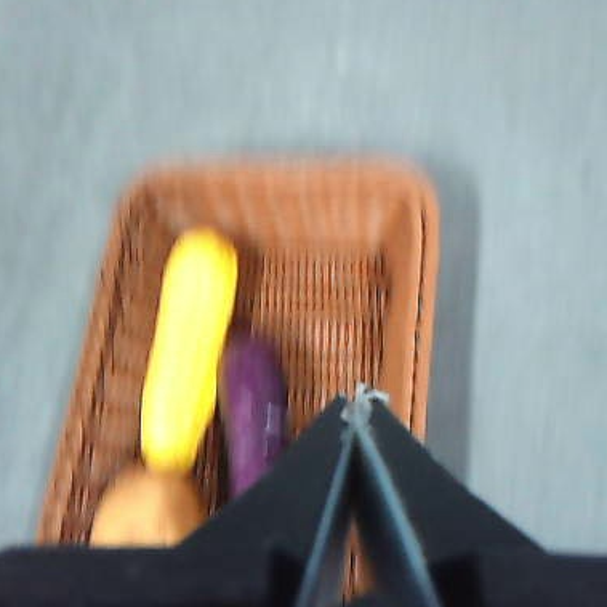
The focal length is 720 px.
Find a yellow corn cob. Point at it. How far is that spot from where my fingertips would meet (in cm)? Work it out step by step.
Where the fingertips would meet: at (362, 411), depth ≈ 13.4 cm
Yellow corn cob: at (199, 281), depth ≈ 41.7 cm
Forward = object depth − fingertip depth = 41.7 − 13.4 = 28.3 cm
Right of the fingertips ≈ -9.5 cm
Down from the fingertips ≈ -2.0 cm
Straight-line distance = √(forward² + right² + down²) = √(28.3² + (-9.5)² + (-2.0)²) = 29.9 cm
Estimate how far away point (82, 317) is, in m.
0.484
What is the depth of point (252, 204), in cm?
43.8
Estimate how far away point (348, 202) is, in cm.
42.8
